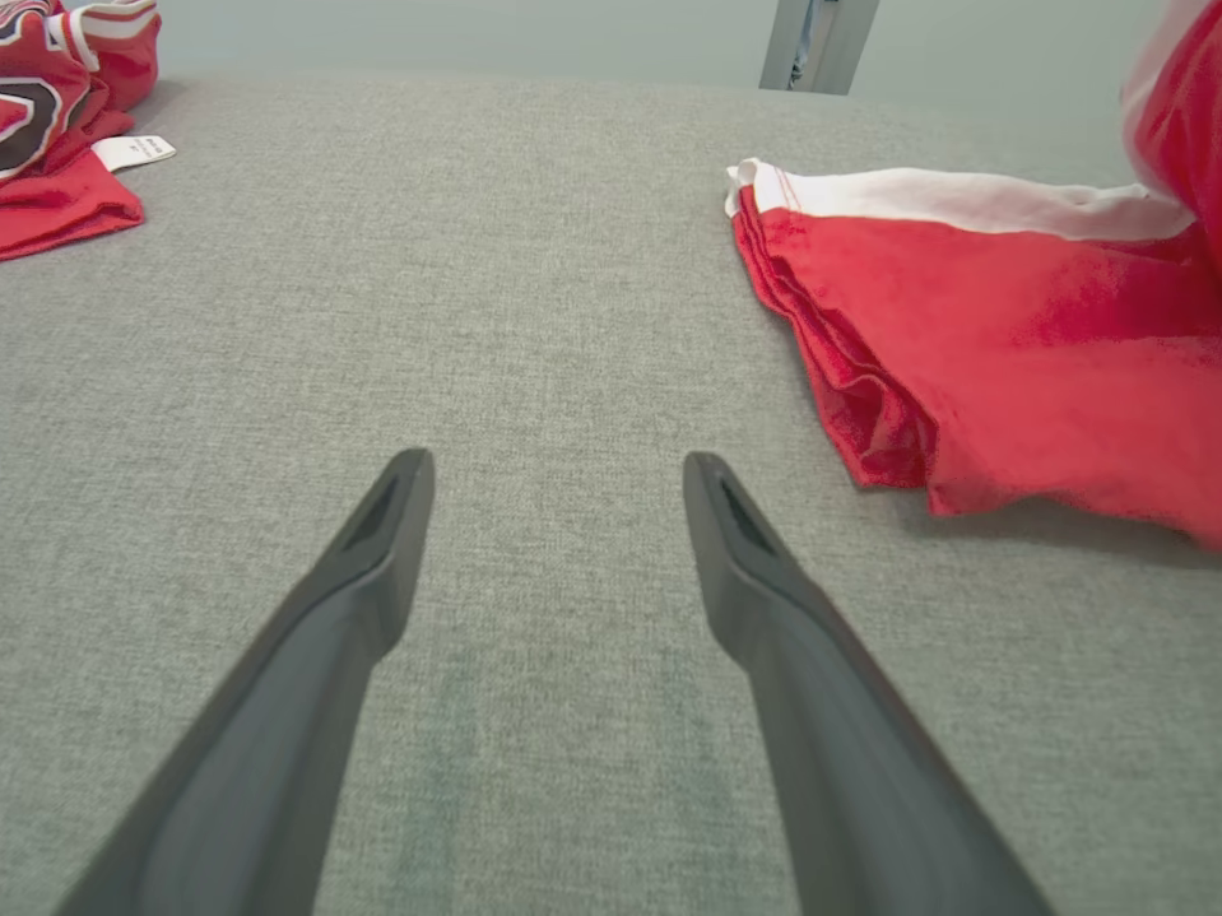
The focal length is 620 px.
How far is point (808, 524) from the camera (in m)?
0.160
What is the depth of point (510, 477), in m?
0.168
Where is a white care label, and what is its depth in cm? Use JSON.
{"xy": [128, 149], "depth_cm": 28.4}
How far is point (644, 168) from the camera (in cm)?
27.8
